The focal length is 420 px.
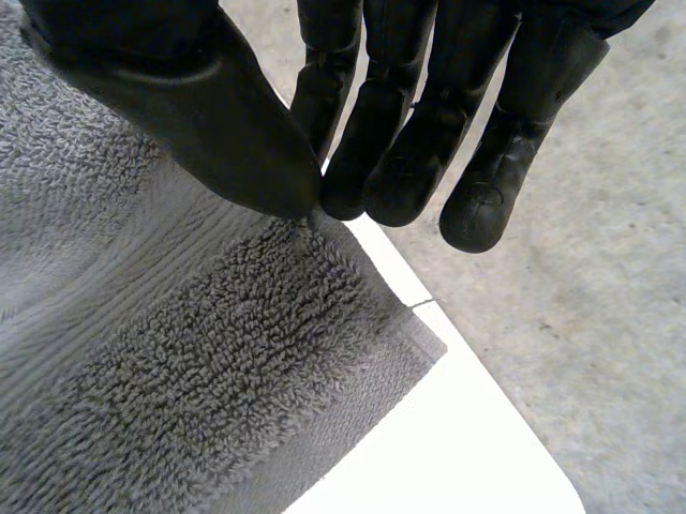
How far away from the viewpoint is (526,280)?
569 millimetres

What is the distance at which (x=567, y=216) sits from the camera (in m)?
0.530

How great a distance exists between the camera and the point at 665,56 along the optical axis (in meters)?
0.453

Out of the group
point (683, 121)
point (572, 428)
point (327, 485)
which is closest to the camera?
point (327, 485)

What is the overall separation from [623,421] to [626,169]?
321 millimetres

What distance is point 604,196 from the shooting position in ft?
1.659

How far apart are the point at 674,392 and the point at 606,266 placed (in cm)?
17.1

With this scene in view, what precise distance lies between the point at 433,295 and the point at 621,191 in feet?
0.905

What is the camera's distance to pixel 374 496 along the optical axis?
1.123 feet

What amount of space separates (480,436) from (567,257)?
0.819 ft

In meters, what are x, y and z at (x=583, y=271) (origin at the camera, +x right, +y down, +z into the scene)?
(0.310, 0.023, 0.532)

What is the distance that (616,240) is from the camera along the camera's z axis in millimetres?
507

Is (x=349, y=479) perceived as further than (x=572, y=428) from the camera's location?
No

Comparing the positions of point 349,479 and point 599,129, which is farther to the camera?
point 599,129

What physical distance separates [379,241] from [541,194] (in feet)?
0.745

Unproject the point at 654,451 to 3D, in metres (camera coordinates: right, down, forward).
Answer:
(0.398, 0.250, 0.529)

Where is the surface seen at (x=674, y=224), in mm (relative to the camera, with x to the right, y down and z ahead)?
(382, -33, 476)

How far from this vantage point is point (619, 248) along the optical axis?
0.508m

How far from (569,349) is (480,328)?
117 millimetres

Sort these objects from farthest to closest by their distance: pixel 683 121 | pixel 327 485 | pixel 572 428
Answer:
1. pixel 572 428
2. pixel 683 121
3. pixel 327 485

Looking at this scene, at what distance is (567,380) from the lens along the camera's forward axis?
1.856 ft

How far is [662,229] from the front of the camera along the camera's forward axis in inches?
18.99

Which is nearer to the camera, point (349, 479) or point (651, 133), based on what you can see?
point (349, 479)
